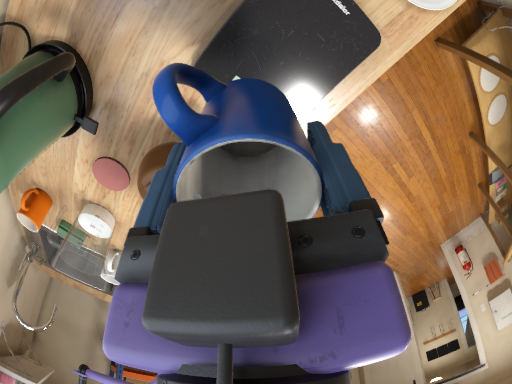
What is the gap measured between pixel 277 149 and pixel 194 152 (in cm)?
11.1

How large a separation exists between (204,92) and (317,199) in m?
0.103

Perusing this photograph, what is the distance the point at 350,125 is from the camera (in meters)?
1.337

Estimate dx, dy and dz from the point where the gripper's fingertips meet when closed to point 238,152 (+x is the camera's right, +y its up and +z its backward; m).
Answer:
(-0.010, 0.004, -0.045)

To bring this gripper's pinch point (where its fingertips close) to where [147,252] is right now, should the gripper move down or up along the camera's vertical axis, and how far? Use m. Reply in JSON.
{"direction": "down", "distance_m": 0.053}

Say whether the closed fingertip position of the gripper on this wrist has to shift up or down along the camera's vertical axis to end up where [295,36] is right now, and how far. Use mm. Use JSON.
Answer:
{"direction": "up", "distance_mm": 163}

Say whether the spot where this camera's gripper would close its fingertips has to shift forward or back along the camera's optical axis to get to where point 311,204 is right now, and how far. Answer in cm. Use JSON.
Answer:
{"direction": "back", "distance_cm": 3.0}

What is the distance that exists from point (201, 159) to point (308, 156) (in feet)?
0.287

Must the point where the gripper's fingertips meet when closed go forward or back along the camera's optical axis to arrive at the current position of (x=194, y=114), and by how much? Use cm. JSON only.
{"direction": "back", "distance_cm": 6.1}

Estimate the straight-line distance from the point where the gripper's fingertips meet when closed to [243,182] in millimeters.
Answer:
35

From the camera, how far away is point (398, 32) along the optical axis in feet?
0.748

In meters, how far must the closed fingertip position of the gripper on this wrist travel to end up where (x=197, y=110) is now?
0.210

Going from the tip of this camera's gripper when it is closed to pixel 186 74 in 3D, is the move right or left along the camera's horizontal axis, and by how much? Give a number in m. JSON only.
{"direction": "left", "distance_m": 0.035}

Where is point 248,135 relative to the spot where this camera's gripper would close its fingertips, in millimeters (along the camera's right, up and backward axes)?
(2, -8, 65)

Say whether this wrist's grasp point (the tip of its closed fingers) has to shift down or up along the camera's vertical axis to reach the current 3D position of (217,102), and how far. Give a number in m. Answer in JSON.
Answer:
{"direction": "up", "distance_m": 0.023}

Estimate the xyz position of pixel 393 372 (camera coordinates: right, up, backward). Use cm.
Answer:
(208.4, -273.5, -221.8)

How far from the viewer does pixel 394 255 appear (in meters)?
2.722

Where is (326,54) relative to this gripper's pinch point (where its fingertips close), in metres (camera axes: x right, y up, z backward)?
(0.098, 0.149, -0.095)

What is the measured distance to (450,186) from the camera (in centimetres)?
177.0

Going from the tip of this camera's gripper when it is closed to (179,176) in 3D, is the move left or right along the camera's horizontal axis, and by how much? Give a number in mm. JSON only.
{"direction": "left", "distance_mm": 31}
